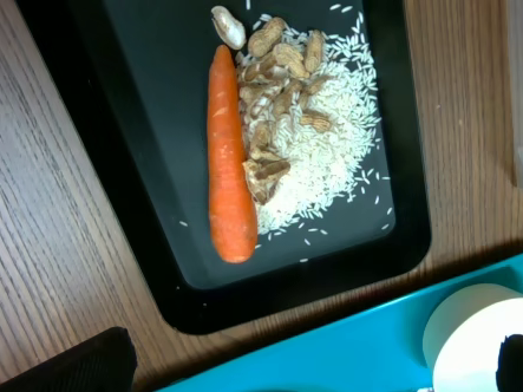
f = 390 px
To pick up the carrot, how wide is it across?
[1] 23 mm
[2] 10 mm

1

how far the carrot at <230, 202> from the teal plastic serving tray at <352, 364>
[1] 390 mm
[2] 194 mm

2

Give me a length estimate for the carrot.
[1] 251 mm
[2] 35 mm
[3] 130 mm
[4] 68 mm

3

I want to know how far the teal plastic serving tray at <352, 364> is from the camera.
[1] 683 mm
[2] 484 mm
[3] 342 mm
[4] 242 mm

3

